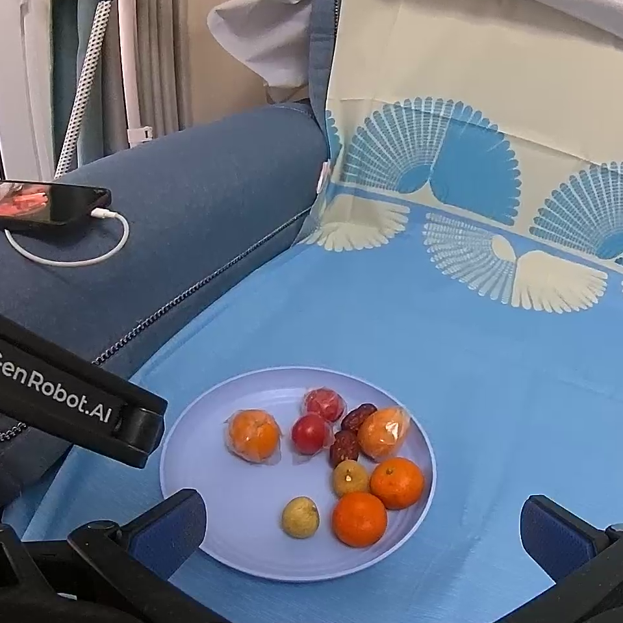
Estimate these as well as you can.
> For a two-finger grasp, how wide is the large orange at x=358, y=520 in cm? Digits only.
3.6
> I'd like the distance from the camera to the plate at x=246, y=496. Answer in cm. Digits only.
32.9
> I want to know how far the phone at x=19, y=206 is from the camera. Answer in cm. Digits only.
31.3
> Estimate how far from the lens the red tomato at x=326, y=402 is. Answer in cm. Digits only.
37.7
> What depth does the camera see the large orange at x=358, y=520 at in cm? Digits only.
29.9
